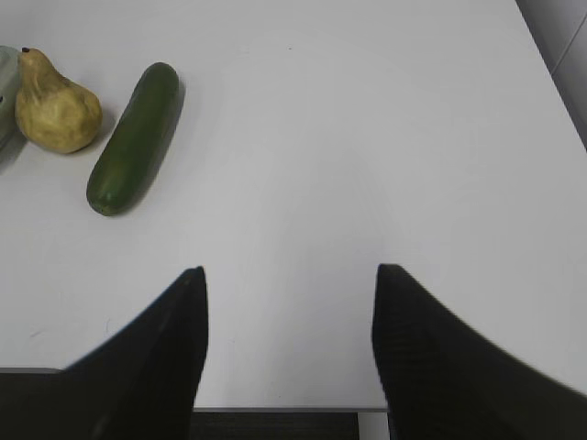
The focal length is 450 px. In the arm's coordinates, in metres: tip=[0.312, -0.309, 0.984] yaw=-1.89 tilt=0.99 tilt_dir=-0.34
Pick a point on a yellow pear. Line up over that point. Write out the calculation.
Yellow pear: at (58, 112)
Going straight down, the gripper lands at: (277, 415)
Offset right in the image ≈ -0.188 m
Offset up in the image ≈ 0.235 m
Image right, in the arm's axes = (cos(yaw), sin(yaw)) = (cos(-1.89), sin(-1.89)) = (-0.314, -0.949)
Image up, in the arm's axes = (-sin(yaw), cos(yaw)) = (0.949, -0.314)
Move = offset right * image right + offset up * image up = -0.188 * (-0.314, -0.949) + 0.235 * (0.949, -0.314) = (0.282, 0.105) m
Goal = tip + move = (0.312, -0.309) + (0.282, 0.105) = (0.594, -0.204) m
Length of the move = sqrt(0.282^2 + 0.105^2) = 0.301 m
Lined up before moving (within 0.02 m)? 0.301 >= 0.02, so no
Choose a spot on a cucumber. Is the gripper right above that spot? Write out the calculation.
Cucumber: at (127, 165)
Going straight down, the gripper lands at: (277, 415)
Offset right in the image ≈ -0.126 m
Offset up in the image ≈ 0.189 m
Image right, in the arm's axes = (cos(yaw), sin(yaw)) = (cos(-1.89), sin(-1.89)) = (-0.314, -0.949)
Image up, in the arm's axes = (-sin(yaw), cos(yaw)) = (0.949, -0.314)
Move = offset right * image right + offset up * image up = -0.126 * (-0.314, -0.949) + 0.189 * (0.949, -0.314) = (0.219, 0.060) m
Goal = tip + move = (0.312, -0.309) + (0.219, 0.060) = (0.531, -0.249) m
Length of the move = sqrt(0.219^2 + 0.060^2) = 0.227 m
Lined up (within 0.02 m)? 0.227 >= 0.02, so no
